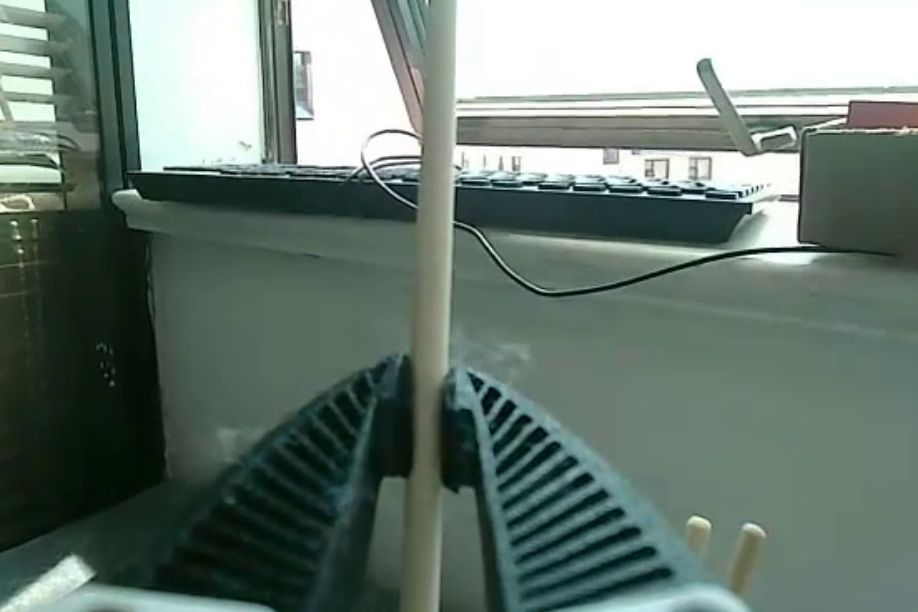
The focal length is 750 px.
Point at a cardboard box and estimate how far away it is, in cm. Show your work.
Location: (893, 192)
Edges: (892, 253), (894, 129)
Apparent size = √((894 - 892)² + (253 - 129)²) = 124 px
Actual size ≈ 5.1 cm
Depth = focal length · actual size / apparent size = 750 · 5.1 / 124 = 30.8 cm
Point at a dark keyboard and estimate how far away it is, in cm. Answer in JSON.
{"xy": [631, 208], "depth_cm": 37.7}
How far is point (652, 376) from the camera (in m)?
0.392
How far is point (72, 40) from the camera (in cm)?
63.0
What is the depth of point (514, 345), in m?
0.438
